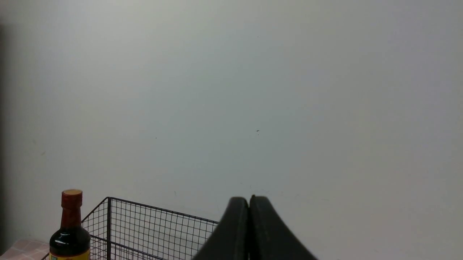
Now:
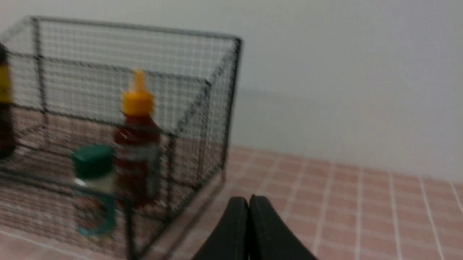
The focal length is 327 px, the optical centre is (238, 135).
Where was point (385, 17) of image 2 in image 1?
[404, 222]
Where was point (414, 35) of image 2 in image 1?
[432, 239]
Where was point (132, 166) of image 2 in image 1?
out of view
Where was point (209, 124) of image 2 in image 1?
out of view
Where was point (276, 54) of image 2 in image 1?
[311, 240]
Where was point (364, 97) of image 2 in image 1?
out of view
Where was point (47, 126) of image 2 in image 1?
out of view
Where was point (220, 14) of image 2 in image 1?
hidden
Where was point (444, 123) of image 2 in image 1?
out of view
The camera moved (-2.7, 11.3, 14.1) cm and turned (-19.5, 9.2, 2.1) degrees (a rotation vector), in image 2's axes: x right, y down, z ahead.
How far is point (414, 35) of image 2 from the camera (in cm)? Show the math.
Match in image 1: (432, 239)
Lens distortion: small
Without the rotation = (432, 239) rotated by (19.5, -9.2, -2.1) degrees = (361, 116)
Shift in y = 116 − 35 = 81 px
Pixels from centre = 116 − 135 = -19 px
Depth = (focal length × move down − pixels from centre × move ahead) ÷ shift = (327 × 11.3 − (-19) × 14.1) ÷ 81 = (3695.1 − (-267.9)) ÷ 81 = 3963 ÷ 81 = 48.9 cm
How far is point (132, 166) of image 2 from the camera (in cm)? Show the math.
Match in image 1: out of view, so can't triangulate
Depth by eye ≈ 36.8 cm
